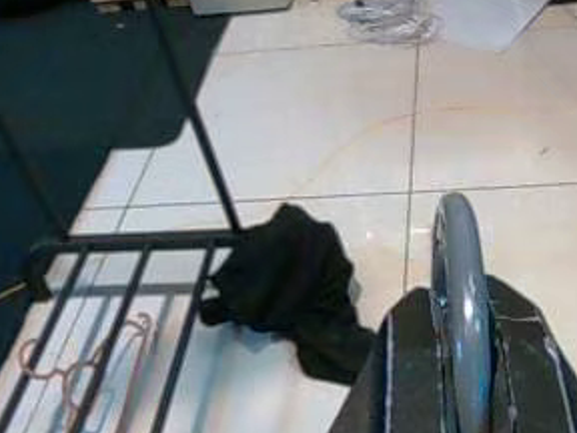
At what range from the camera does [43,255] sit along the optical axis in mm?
1324

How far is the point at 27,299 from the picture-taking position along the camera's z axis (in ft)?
4.552

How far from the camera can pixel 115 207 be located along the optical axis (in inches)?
61.06

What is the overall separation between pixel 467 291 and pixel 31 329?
4.361 ft

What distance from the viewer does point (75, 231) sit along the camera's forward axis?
1.520 metres

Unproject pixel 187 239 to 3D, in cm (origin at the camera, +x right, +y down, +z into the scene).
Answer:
(-15.0, 3.3, 127.4)

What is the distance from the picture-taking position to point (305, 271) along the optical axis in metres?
1.236

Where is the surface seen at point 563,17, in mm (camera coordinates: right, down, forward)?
(643, -465, 1813)

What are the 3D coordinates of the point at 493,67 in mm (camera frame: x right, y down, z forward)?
(447, -324, 1716)

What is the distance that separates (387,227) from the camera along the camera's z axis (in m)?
1.420

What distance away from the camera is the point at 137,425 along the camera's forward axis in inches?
46.88

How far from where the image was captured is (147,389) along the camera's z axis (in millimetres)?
1230

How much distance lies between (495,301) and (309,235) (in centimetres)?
116.7

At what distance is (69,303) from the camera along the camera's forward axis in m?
1.381

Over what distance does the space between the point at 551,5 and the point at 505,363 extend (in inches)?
76.76
